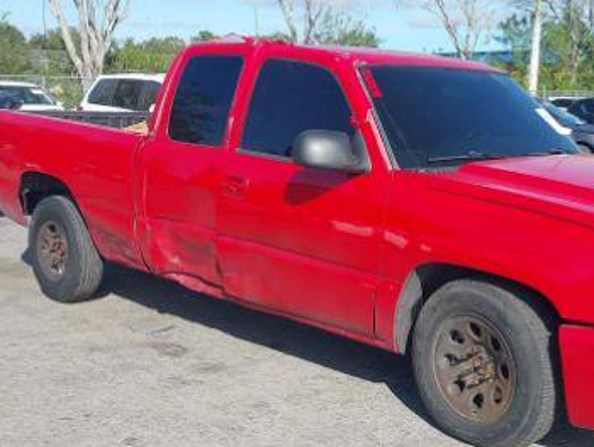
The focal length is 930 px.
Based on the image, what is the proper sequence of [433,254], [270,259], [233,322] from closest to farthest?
[433,254]
[270,259]
[233,322]

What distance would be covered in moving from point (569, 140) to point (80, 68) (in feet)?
82.5

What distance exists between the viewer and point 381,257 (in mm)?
4413

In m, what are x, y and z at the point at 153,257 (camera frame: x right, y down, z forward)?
(-0.88, 0.21, 5.85)

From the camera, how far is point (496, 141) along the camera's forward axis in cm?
485

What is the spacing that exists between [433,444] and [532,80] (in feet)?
131

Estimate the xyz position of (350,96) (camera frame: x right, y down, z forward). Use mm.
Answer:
(272, -639, 4704)

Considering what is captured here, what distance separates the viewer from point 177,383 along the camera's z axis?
514cm

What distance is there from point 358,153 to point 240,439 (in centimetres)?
146

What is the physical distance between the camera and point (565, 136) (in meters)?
5.25

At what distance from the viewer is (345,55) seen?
16.2 ft

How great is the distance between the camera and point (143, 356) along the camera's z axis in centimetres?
566

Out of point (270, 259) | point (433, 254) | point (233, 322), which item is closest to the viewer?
point (433, 254)

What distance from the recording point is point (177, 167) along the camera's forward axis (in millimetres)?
5542

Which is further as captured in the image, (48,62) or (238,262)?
(48,62)

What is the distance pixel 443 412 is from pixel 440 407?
29 mm

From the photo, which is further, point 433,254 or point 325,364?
point 325,364

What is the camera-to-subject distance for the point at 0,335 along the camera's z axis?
6.11 meters

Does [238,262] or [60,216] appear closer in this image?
[238,262]

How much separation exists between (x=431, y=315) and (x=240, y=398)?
4.01 feet

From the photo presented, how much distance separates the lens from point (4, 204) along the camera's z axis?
7.38 metres

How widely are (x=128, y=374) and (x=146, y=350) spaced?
0.47 m

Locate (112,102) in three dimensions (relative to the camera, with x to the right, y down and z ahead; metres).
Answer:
(-2.81, -1.84, 14.76)
